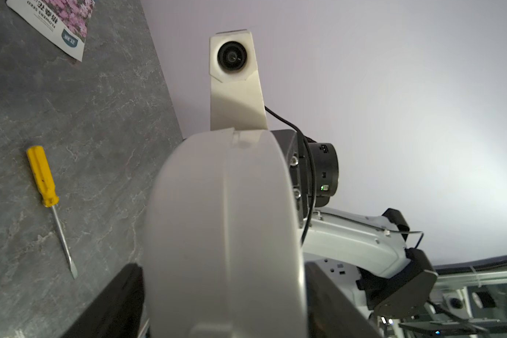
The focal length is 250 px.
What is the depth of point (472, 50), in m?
0.562
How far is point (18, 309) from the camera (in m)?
0.247
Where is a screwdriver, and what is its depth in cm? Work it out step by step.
Location: (36, 153)
Opposite edges: (33, 146), (74, 278)
Apparent size = √((74 - 33)² + (278 - 146)²) = 138 px
True size ≈ 16.0 cm
Depth = focal length · true size / apparent size = 250 · 16.0 / 138 = 29.0 cm
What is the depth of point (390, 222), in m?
0.315
